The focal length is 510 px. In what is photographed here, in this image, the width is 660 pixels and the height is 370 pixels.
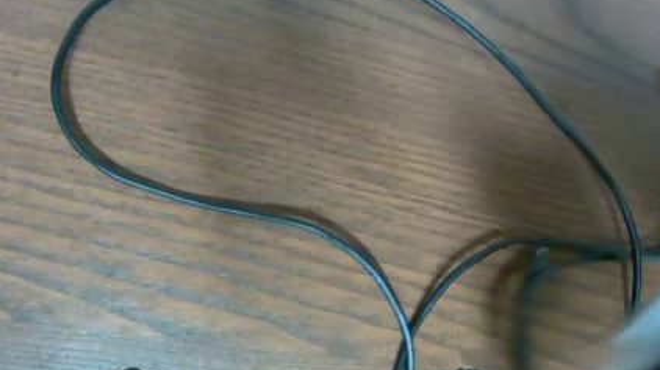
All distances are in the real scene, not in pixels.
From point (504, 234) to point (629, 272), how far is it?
93 mm

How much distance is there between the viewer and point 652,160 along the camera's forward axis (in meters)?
0.351

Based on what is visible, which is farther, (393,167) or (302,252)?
(393,167)

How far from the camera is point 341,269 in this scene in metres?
0.281

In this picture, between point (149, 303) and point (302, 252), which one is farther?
point (302, 252)

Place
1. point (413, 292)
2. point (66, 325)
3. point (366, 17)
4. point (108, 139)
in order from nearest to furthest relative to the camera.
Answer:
point (66, 325), point (108, 139), point (413, 292), point (366, 17)

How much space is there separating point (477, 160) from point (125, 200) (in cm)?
20.4

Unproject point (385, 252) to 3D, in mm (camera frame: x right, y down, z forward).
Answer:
(31, 38, 289)

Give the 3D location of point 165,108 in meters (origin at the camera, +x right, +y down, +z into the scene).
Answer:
(-0.088, -0.041, 0.269)

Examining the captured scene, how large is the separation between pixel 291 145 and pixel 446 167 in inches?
3.71

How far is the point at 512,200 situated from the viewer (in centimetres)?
31.7

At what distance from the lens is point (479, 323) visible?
298 mm

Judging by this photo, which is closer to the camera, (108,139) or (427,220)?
(108,139)

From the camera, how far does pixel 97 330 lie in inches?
9.53

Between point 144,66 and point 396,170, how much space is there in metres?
0.151

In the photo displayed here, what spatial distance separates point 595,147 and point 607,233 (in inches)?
2.21

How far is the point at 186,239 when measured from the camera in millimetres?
261

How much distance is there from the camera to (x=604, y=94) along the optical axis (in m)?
0.348

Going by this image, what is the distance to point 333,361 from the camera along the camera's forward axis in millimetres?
271

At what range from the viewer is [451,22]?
0.326 meters

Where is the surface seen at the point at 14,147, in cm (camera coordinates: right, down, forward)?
(-15.8, -1.9, 24.6)

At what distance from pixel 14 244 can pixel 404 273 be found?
0.204m

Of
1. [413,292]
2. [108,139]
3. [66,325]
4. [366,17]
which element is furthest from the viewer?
[366,17]
